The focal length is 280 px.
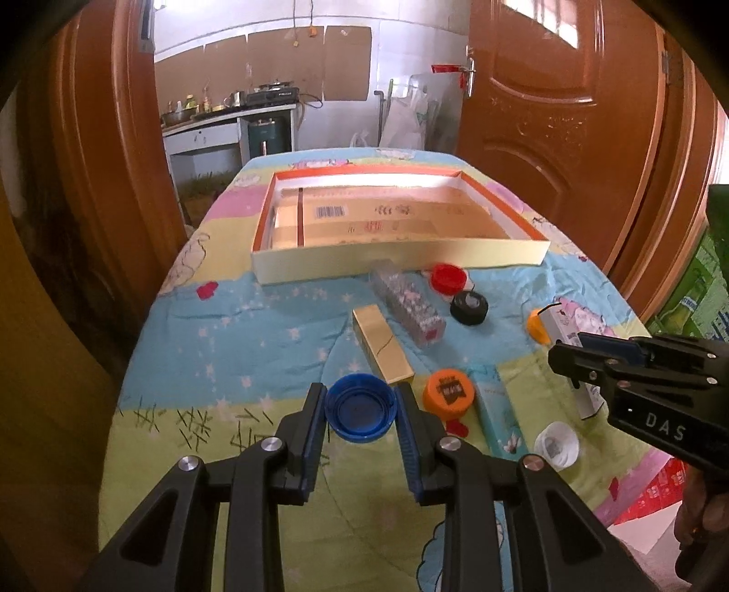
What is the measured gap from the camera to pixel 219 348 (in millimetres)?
177

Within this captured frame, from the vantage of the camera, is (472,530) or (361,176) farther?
(361,176)

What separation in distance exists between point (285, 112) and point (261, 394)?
1815mm

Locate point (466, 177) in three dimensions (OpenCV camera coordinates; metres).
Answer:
(0.168, -0.227, 0.388)

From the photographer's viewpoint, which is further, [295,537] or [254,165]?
[254,165]

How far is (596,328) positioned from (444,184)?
320 millimetres

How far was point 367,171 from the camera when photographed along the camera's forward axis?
14.99 inches

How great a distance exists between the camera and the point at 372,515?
113 mm

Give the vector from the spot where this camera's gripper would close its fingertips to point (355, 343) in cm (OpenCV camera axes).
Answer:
(-0.4, -1.8, 6.0)

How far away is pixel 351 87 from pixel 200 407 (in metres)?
2.244

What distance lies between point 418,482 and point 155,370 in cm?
18.8

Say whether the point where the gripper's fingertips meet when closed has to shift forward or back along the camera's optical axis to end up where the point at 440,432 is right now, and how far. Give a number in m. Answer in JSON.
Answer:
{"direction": "back", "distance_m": 0.043}

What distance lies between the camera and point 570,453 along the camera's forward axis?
12.2 centimetres

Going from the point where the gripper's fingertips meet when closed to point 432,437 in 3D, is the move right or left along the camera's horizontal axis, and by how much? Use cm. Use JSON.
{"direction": "right", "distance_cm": 2.3}

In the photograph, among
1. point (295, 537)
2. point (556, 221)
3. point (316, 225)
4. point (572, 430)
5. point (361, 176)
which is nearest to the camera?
point (295, 537)

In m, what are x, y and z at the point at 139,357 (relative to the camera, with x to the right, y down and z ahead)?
(-0.173, 0.030, 0.164)

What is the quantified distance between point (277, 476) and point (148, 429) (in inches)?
4.99

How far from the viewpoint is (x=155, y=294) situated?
0.732 ft

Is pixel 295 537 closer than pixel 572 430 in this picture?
Yes

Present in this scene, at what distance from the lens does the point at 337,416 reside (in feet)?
0.372

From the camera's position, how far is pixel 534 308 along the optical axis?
0.720 feet

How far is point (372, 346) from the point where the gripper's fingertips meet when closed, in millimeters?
43

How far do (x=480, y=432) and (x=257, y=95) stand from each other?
5.867 ft

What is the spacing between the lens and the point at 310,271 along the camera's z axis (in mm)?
226

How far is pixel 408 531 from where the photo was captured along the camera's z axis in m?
0.107

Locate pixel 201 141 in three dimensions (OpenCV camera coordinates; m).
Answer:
(-0.970, -1.068, 1.232)

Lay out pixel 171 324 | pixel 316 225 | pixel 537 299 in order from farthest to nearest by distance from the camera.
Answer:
pixel 316 225, pixel 537 299, pixel 171 324
